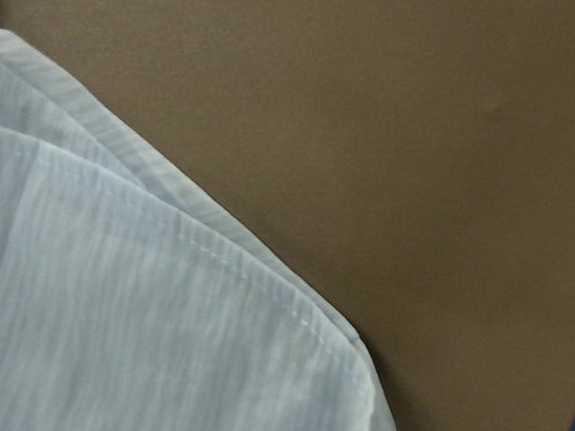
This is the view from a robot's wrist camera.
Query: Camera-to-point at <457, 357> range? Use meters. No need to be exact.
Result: Roughly 0.16 m
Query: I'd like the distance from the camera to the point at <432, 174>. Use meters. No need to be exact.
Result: Roughly 0.16 m
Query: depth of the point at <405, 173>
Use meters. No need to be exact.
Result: Roughly 0.16 m
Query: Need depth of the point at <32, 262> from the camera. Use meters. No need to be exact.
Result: Roughly 0.17 m
